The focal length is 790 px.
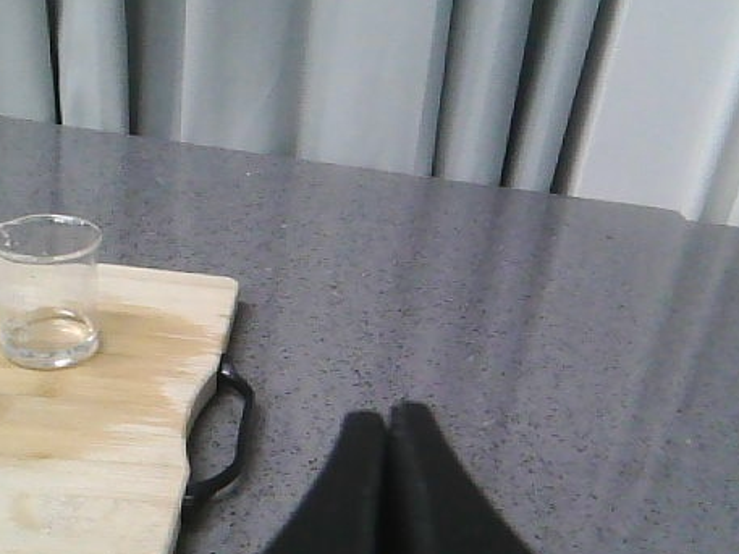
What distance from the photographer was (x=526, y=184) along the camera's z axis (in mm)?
785

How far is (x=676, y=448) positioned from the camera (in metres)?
0.422

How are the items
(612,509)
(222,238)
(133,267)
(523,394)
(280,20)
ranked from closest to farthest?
(612,509) < (523,394) < (133,267) < (222,238) < (280,20)

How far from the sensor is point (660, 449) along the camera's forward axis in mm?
419

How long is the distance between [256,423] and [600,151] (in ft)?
1.663

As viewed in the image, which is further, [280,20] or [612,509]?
[280,20]

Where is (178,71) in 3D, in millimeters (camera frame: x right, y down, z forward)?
(-180, -195, 752)

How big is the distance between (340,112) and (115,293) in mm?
371

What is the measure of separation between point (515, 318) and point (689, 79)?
358 mm

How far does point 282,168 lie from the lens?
73.7 centimetres

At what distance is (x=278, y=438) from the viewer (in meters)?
0.383

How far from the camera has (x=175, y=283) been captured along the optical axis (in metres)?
0.473

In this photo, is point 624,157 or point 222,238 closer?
point 222,238

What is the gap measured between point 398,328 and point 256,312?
0.292 feet

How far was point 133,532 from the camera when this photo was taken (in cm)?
29.7

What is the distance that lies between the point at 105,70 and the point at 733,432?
0.600 metres

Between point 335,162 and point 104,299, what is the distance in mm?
378

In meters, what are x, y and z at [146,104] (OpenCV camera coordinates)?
(-0.215, -0.167, 0.768)

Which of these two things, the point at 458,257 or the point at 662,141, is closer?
the point at 458,257

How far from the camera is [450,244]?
2.069 ft

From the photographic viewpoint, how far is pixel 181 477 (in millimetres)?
326

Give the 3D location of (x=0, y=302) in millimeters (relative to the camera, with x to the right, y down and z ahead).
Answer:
(-171, 12, 376)

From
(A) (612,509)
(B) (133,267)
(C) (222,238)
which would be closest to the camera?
(A) (612,509)
